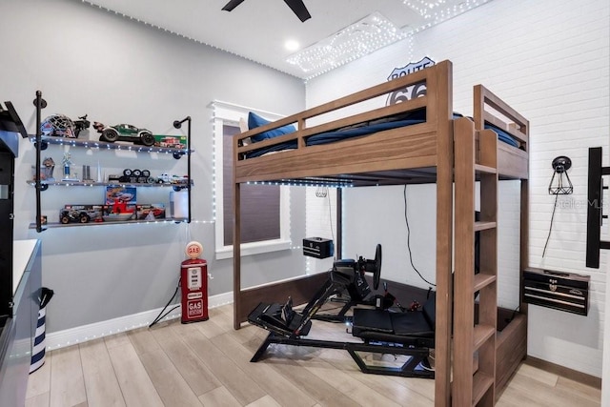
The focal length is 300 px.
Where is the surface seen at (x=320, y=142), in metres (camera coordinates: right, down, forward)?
(0.10, -0.38, 1.83)

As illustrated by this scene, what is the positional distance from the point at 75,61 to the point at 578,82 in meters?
3.69

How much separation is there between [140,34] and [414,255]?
3.30 meters

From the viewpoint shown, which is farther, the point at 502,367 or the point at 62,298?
the point at 62,298

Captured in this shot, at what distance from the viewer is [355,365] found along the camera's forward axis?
2068 millimetres

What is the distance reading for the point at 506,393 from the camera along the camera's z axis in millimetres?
1806

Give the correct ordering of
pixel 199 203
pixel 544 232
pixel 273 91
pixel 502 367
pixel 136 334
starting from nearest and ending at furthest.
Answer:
pixel 502 367 < pixel 544 232 < pixel 136 334 < pixel 199 203 < pixel 273 91

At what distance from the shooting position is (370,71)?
10.8 feet

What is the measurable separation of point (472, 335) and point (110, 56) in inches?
128

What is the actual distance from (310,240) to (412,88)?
76.9 inches

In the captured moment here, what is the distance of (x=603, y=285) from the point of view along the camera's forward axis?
1.89 m

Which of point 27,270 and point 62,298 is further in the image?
point 62,298

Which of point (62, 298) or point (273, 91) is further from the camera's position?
point (273, 91)

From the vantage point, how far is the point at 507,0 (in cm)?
229

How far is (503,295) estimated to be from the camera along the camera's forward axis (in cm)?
237

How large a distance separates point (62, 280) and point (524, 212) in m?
3.58

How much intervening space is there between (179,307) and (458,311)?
101 inches

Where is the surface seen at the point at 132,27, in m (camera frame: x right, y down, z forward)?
(-1.55, -1.58, 2.65)

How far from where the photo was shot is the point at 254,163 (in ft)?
7.98

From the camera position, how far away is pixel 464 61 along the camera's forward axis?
2.55m

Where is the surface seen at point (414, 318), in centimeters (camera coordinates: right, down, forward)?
(80, 85, 218)

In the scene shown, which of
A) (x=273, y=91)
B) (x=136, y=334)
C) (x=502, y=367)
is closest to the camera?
(x=502, y=367)

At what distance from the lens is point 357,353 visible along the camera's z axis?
2.23 meters
